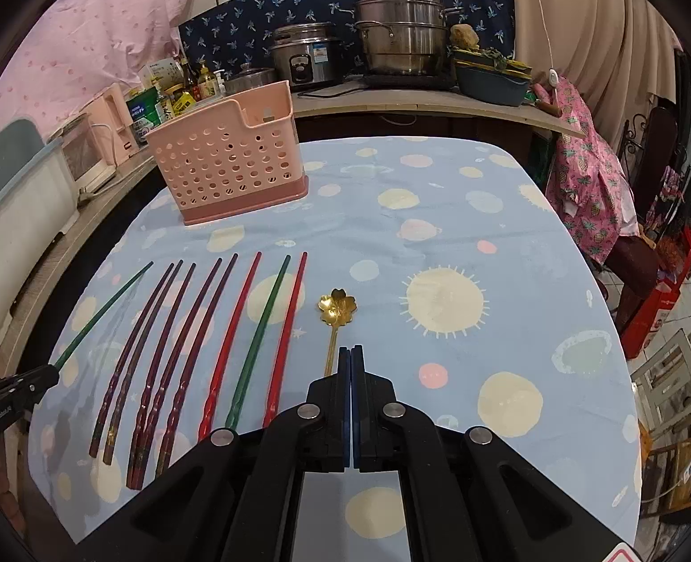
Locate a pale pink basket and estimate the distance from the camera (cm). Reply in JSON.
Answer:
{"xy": [229, 160], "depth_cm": 28.2}

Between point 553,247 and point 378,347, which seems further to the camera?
point 553,247

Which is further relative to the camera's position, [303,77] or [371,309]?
[303,77]

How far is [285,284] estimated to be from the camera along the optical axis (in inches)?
9.34

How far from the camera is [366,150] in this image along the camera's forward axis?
1.351ft

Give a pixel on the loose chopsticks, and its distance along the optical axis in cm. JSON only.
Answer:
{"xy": [195, 344], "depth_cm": 20.5}

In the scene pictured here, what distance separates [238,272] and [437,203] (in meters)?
0.223

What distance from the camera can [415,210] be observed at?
28.4 centimetres

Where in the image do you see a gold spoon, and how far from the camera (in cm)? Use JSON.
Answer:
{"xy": [335, 312], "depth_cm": 20.4}

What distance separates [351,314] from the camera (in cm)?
20.7

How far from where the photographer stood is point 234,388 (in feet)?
0.585

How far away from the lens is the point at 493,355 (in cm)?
16.7

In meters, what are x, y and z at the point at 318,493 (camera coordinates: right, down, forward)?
(-0.017, 0.123, 0.126)

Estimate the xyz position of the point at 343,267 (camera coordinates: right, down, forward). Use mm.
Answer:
(-2, -12, 241)

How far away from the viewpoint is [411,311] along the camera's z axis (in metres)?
0.201

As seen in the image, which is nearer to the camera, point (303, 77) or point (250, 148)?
point (250, 148)

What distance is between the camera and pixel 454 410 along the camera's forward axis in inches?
5.84

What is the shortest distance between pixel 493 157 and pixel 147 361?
0.527 m

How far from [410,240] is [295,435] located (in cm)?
21.6

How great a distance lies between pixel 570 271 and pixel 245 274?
1.037ft
